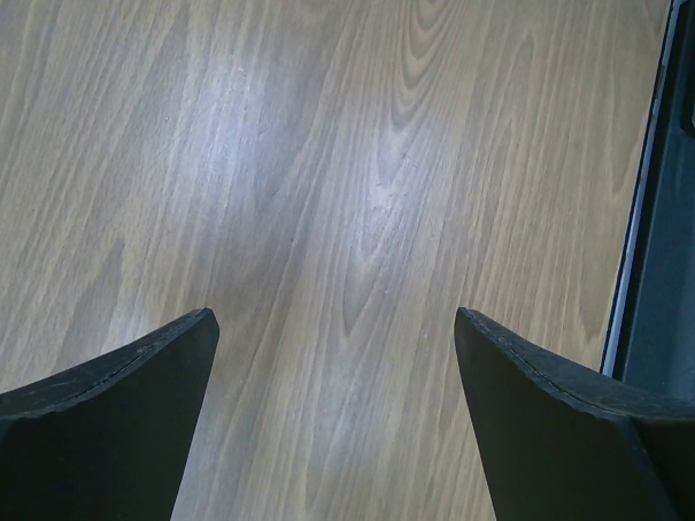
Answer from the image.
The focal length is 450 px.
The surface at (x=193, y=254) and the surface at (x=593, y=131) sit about 0.28 m from each other.
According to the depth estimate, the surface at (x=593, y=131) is 0.32 m from the camera.
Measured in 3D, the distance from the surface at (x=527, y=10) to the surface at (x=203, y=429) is 0.34 m.
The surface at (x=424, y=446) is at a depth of 0.27 m.
